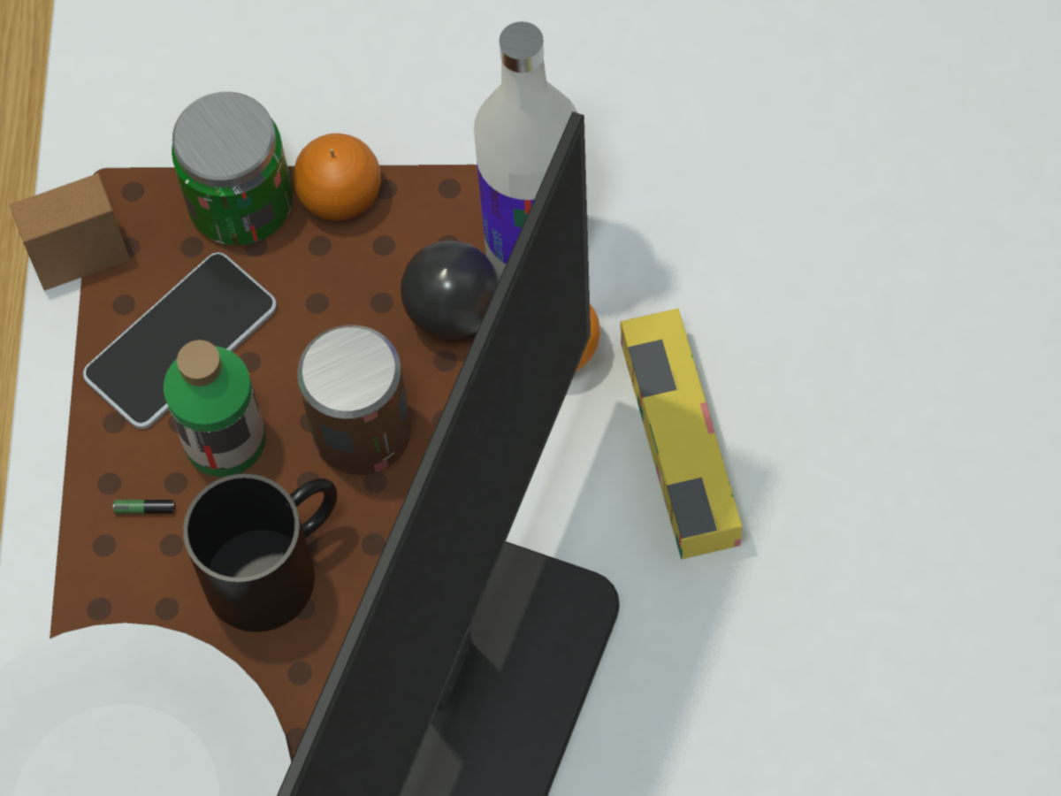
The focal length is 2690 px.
Prompt: Please verify whether the lens is less than 400 cm from the can at (354, 399). (yes/no)
Response: yes

Prompt: Which would the camera see as farther away: the monitor at (453, 549) or the point at (690, 303)?
Response: point at (690, 303)

Prompt: I'm checking: the point at (594, 763) further than 400 cm from the camera? (yes/no)
Response: no

Prompt: Calculate the distance from the battery at (144, 507) to the monitor at (453, 549). In centimetres, please. Digits only.
Response: 37

Prompt: Camera-to-battery at (144, 507) range? In centimetres, please. Digits only.
Response: 199

